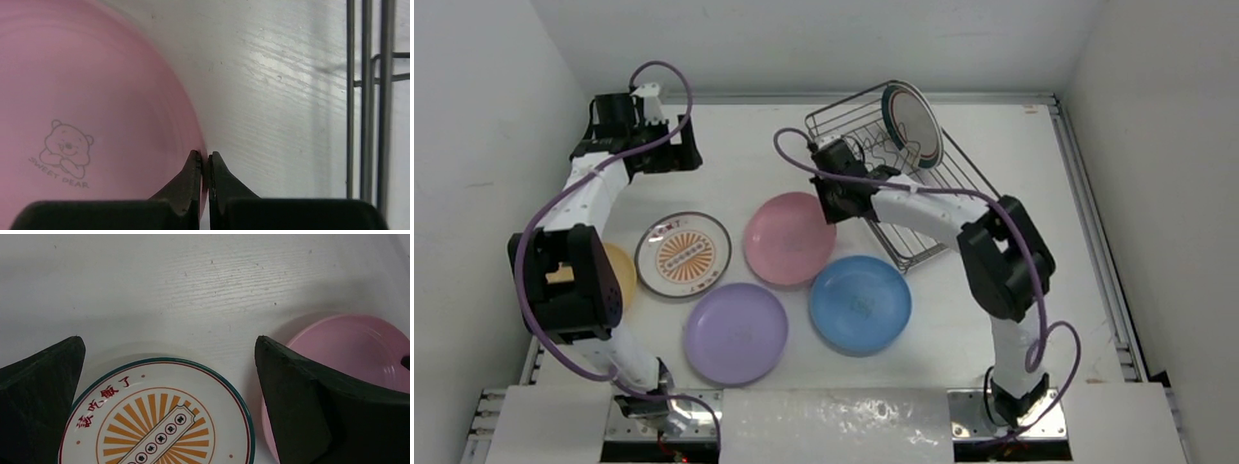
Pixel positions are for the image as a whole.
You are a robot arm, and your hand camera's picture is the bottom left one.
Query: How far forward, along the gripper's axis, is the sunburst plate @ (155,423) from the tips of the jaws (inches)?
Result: 0.5 inches
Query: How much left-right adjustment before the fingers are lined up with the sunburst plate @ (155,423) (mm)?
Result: left 18 millimetres
